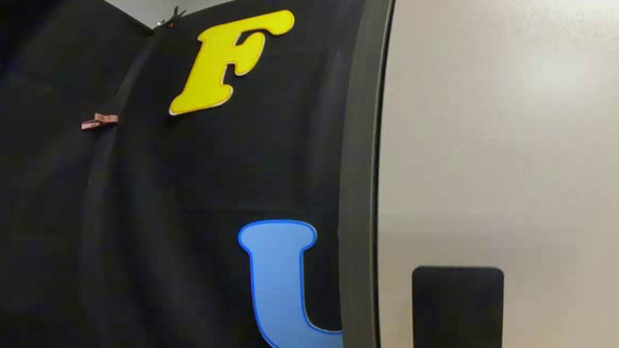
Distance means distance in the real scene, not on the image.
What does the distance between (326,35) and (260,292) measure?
592 mm

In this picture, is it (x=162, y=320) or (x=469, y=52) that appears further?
(x=162, y=320)

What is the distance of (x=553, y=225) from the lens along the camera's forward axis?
4.71 inches

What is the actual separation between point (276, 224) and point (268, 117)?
0.770 ft

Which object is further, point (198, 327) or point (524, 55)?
point (198, 327)

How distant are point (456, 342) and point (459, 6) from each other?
0.643 feet

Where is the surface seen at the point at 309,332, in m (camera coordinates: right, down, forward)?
(-0.017, 0.311, 0.557)

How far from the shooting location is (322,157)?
625 millimetres

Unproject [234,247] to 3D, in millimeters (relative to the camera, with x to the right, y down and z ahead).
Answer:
(-147, 145, 640)

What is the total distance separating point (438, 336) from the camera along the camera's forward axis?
0.303 feet

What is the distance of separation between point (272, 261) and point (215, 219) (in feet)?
0.505

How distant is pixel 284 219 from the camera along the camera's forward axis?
620mm

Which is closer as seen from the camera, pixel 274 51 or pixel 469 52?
pixel 469 52

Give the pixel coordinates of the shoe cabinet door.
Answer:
[597, 132]

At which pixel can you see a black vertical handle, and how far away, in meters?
(457,343), 0.089 meters

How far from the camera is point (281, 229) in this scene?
0.616 m

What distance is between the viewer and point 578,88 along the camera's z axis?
0.425 feet

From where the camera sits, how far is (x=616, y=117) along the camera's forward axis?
0.385 ft

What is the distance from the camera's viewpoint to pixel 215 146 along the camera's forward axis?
702mm
